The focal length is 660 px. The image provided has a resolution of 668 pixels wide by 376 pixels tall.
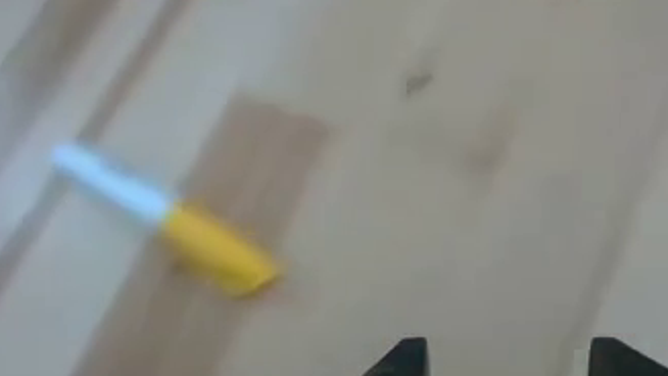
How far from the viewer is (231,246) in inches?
8.03

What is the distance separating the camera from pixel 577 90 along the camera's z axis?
0.662ft

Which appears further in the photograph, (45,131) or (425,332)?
(45,131)

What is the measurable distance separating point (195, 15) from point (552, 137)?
13.2 centimetres

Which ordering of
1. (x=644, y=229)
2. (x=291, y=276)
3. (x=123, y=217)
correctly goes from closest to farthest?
(x=644, y=229) < (x=291, y=276) < (x=123, y=217)

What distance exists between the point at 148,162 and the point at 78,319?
0.175ft

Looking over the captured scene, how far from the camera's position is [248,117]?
226 mm

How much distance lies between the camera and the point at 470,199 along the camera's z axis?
0.645 feet

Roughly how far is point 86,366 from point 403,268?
98 millimetres

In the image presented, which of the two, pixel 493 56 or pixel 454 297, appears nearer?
pixel 454 297

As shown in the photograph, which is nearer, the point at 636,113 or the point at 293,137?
the point at 636,113

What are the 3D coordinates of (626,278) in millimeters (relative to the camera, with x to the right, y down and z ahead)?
(82, 25, 175)

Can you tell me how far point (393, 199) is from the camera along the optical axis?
0.203m

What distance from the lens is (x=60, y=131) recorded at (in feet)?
0.791

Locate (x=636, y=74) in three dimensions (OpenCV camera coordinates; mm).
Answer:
(95, -36, 199)

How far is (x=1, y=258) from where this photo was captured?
22.7 centimetres

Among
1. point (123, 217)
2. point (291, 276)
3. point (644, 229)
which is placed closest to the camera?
point (644, 229)

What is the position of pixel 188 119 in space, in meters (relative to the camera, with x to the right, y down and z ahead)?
(-0.046, -0.022, 0.231)

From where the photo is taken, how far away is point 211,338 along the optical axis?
0.199m

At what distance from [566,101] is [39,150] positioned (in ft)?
0.569

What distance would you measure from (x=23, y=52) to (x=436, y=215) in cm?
16.1

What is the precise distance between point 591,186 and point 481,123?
40mm

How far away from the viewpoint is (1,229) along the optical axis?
0.231 meters
